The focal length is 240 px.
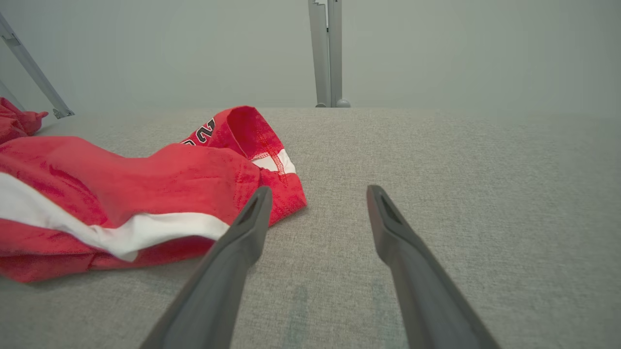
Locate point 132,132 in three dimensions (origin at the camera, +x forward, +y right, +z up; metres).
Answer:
(0.343, -0.259, 0.061)

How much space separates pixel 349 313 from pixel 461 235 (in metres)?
0.098

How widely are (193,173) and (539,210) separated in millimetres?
258

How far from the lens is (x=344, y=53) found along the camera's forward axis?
1.910 ft

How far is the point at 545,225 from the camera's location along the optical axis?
17.1cm

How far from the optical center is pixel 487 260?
0.508 feet

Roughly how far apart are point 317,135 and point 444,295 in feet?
0.795

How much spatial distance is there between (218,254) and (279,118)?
28.8cm

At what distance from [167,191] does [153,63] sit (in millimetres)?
736

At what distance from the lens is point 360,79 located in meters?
0.616

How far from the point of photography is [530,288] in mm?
140

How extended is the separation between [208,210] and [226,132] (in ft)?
0.312

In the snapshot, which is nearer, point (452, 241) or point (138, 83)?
point (452, 241)

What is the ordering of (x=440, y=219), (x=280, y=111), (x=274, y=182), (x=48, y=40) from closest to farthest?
(x=440, y=219), (x=274, y=182), (x=280, y=111), (x=48, y=40)

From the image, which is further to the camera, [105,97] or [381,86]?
[105,97]

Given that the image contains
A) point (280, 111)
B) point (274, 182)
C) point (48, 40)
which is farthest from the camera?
point (48, 40)

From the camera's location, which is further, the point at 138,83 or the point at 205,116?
the point at 138,83

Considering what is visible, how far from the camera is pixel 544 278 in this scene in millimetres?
142

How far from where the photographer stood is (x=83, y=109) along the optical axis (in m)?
0.868

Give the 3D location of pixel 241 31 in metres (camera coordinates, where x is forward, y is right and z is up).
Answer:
(0.583, -0.169, 0.351)

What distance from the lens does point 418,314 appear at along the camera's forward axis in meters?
0.062

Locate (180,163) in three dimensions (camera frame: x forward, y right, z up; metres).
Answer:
(0.163, -0.089, 0.007)

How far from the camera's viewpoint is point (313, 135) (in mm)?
291
